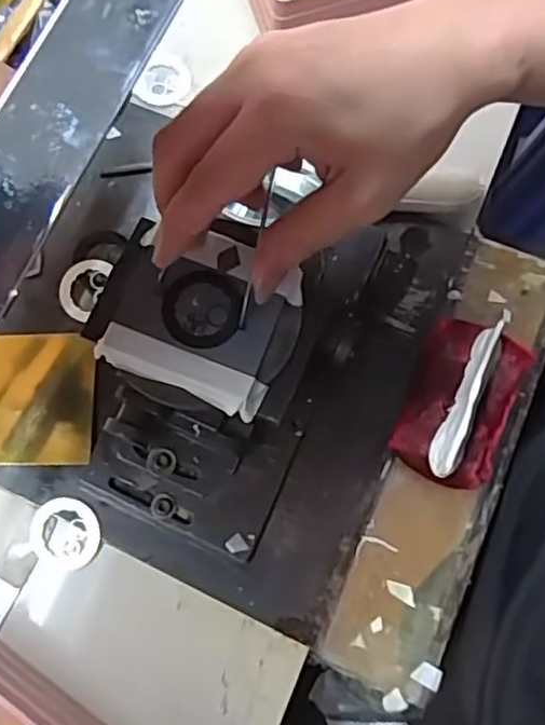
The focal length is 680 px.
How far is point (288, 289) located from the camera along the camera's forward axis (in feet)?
1.06

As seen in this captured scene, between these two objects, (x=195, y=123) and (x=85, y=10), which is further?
(x=195, y=123)

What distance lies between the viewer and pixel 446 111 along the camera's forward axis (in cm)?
26.1

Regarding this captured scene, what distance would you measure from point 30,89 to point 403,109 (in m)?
0.17

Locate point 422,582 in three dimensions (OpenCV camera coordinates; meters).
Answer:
(0.074, 0.111, 0.366)

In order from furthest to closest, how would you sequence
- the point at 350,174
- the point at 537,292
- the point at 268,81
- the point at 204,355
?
the point at 537,292
the point at 204,355
the point at 350,174
the point at 268,81

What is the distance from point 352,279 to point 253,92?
17.3cm

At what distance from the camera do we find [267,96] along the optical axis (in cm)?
24.2

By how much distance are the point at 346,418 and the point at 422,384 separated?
4.6 cm

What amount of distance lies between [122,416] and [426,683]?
200mm

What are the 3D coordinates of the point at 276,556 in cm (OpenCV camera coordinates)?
(0.0, 10.1, 36.6)

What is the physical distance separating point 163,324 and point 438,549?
0.616ft

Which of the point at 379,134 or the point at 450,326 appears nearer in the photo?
the point at 379,134

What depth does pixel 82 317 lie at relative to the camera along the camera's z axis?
1.278ft

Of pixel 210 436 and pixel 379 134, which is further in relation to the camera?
pixel 210 436

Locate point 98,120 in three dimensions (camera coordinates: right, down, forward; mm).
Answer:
(-32, -44, 117)

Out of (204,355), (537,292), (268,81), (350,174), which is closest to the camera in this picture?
(268,81)

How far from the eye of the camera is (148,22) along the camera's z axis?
0.398ft

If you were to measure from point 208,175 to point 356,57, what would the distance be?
0.07 m

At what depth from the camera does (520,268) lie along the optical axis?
410 millimetres

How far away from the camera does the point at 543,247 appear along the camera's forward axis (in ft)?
3.08

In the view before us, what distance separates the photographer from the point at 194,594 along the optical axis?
1.191 ft

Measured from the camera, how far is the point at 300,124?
0.811 feet
